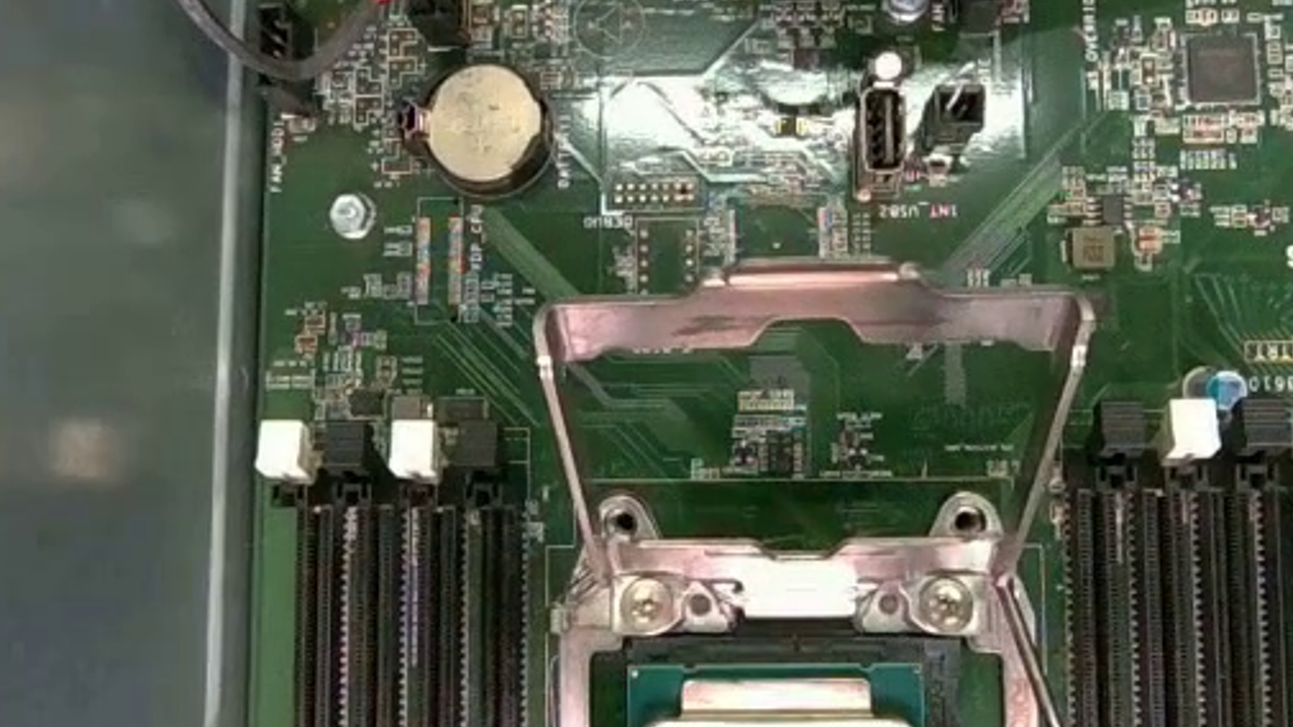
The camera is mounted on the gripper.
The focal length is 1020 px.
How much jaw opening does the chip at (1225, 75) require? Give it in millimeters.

11 millimeters

